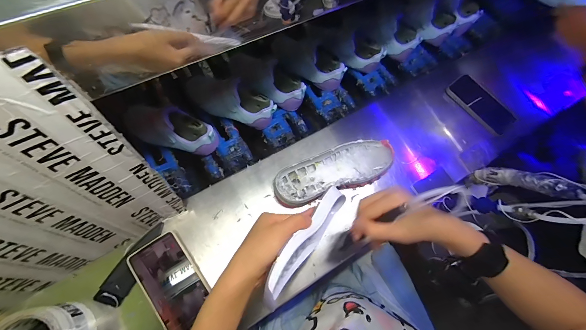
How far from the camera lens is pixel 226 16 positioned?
0.466 meters

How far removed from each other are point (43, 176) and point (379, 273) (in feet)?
1.908

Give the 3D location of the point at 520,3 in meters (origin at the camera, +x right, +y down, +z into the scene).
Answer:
(0.678, -0.481, 0.770)

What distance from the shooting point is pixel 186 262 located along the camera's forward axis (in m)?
0.425

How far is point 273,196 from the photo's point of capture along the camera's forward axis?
1.612 feet

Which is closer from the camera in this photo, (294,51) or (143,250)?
(143,250)

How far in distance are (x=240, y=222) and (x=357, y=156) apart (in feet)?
0.870

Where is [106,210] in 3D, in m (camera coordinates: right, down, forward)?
(-0.250, 0.061, 0.346)

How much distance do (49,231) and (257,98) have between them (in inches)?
14.77

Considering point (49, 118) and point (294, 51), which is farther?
point (294, 51)

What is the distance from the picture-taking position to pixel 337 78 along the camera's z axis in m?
0.594

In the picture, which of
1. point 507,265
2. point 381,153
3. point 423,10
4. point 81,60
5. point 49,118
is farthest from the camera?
point 423,10

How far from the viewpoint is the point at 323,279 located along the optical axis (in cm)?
60.4

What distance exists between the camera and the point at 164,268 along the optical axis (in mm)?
415

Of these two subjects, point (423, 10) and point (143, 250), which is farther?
point (423, 10)

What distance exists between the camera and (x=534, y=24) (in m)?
0.669

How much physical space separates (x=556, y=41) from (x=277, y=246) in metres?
0.836

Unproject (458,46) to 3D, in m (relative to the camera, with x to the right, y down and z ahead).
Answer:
(0.465, -0.331, 0.724)

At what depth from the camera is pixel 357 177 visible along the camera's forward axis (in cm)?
49.9

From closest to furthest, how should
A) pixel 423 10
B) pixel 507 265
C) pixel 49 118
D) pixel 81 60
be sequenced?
pixel 49 118 → pixel 507 265 → pixel 81 60 → pixel 423 10

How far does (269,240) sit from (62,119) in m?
0.229

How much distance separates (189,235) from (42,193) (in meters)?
0.216

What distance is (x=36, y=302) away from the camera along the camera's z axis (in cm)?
47.8
